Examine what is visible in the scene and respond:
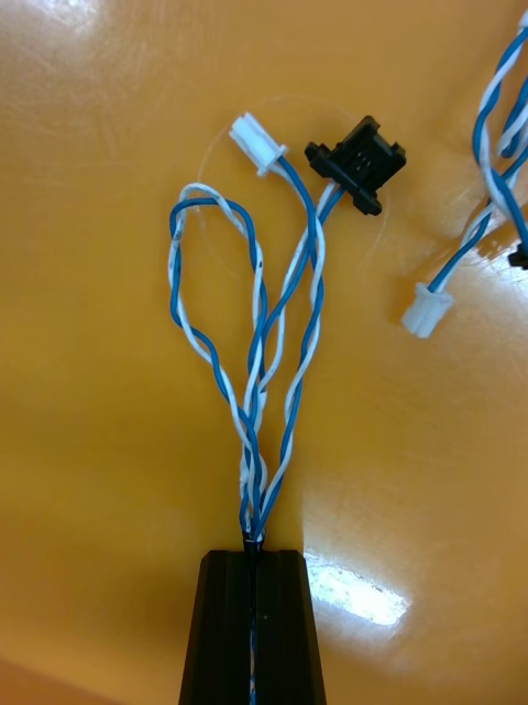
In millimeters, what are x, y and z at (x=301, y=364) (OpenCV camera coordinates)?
(9, 2, 83)

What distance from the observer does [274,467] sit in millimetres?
91

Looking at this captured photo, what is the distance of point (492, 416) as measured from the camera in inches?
3.43

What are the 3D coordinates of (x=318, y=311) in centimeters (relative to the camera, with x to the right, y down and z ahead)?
(1.2, -0.8, 8.0)

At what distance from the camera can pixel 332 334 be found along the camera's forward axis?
0.266ft

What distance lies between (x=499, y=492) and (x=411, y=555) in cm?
2.4

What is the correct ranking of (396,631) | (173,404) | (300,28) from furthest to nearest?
(396,631) → (173,404) → (300,28)

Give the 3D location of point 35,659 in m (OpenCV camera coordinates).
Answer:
(-0.056, 0.079, 0.111)

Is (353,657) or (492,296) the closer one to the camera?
(492,296)

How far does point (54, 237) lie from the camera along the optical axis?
0.247 feet

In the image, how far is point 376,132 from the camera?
66 mm

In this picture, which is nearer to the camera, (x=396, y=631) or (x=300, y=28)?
(x=300, y=28)

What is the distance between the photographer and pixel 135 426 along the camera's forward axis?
0.088 meters

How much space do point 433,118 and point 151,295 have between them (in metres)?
0.056

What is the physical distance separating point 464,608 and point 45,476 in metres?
0.103

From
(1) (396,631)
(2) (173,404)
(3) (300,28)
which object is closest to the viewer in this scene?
(3) (300,28)

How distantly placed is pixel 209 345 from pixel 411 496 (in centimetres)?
5.5

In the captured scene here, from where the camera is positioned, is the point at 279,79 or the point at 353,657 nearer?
the point at 279,79

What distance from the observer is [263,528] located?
0.095 metres

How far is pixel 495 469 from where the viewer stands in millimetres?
91

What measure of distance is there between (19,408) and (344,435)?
6.6 centimetres

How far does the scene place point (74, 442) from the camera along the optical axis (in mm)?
89
